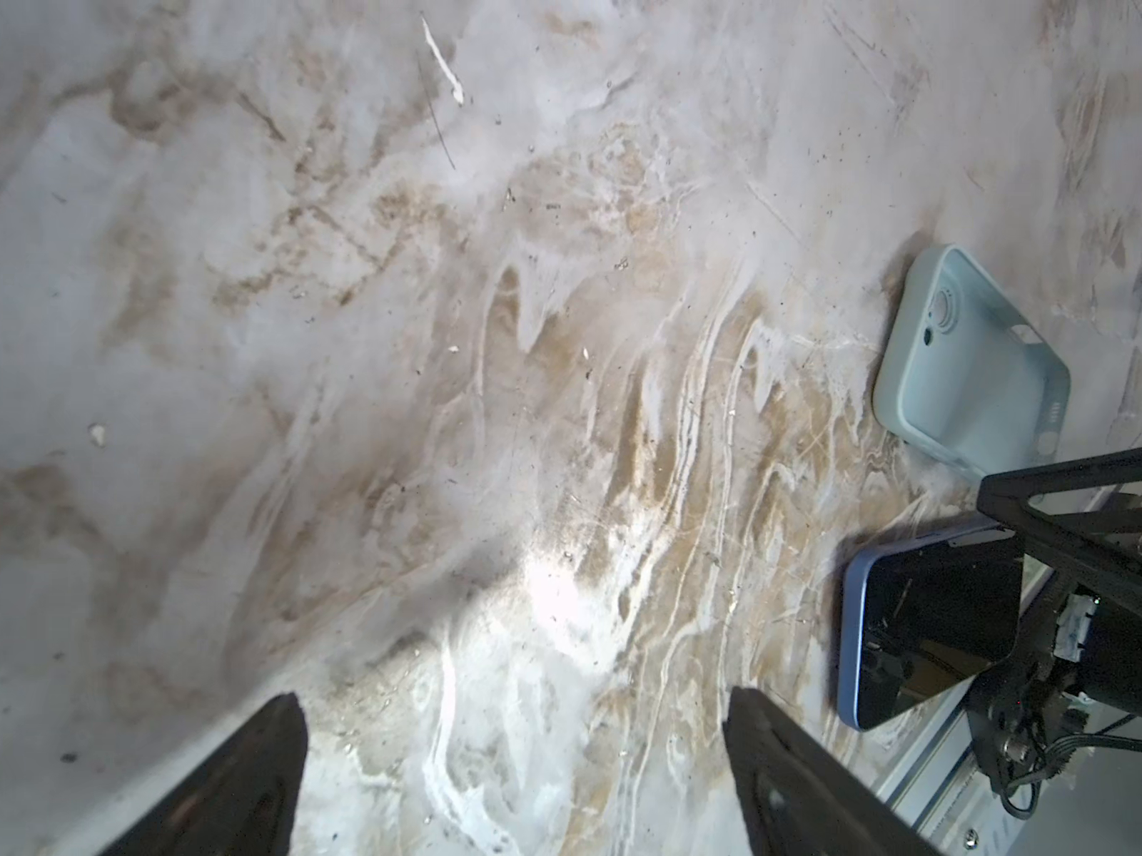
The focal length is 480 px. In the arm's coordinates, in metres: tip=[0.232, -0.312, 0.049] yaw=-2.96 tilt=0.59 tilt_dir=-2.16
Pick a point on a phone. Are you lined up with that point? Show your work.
Phone: pixel (935, 590)
Spot straight below the gripper: (451, 643)
Offset right in the image: about 0.219 m
Offset up in the image: about -0.014 m (as if seen from straight overhead; perspective puts the point's pixel above the landing spot)
Image right, in the arm's axes = (cos(yaw), sin(yaw)) = (cos(-2.96), sin(-2.96)) = (-0.984, -0.181)
Image up, in the arm's axes = (-sin(yaw), cos(yaw)) = (0.181, -0.984)
Move = offset right * image right + offset up * image up = 0.219 * (-0.984, -0.181) + (-0.014) * (0.181, -0.984) = (-0.218, -0.026) m
New position = tip + move = (0.232, -0.312) + (-0.218, -0.026) = (0.014, -0.338) m
Distance to move = sqrt((-0.218)^2 + (-0.026)^2) = 0.220 m
Lined up (within 0.02 m)? 0.220 >= 0.02, so no
